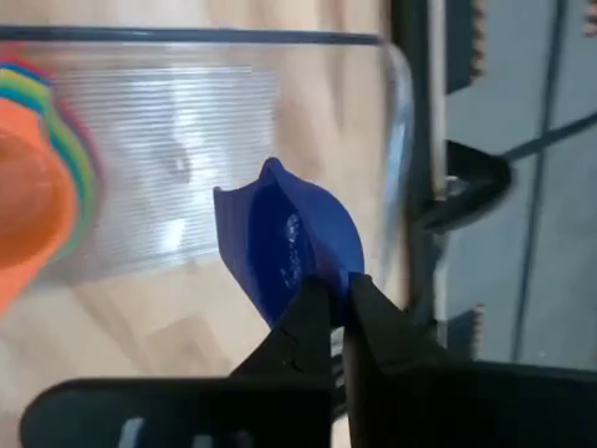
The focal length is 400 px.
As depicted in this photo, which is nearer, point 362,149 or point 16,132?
point 16,132

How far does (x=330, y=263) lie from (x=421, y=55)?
241mm

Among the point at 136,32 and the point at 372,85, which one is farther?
the point at 372,85

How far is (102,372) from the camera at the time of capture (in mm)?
272

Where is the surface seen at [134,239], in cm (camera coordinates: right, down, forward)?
(-10.2, 1.0, 24.5)

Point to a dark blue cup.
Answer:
(291, 243)

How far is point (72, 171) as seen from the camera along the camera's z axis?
0.699 ft

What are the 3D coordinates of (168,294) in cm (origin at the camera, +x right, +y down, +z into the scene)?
(-9.0, 4.9, 27.3)

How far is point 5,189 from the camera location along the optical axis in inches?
7.94

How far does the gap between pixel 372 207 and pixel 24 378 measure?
0.28 m

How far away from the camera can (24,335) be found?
0.771 ft

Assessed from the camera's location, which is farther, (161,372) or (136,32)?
(161,372)

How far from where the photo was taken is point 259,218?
12.9 centimetres

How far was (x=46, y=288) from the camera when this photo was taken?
23.0 centimetres

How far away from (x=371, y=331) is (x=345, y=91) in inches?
9.15

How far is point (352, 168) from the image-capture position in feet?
1.00

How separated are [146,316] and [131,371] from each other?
47 millimetres

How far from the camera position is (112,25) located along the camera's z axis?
0.643 ft
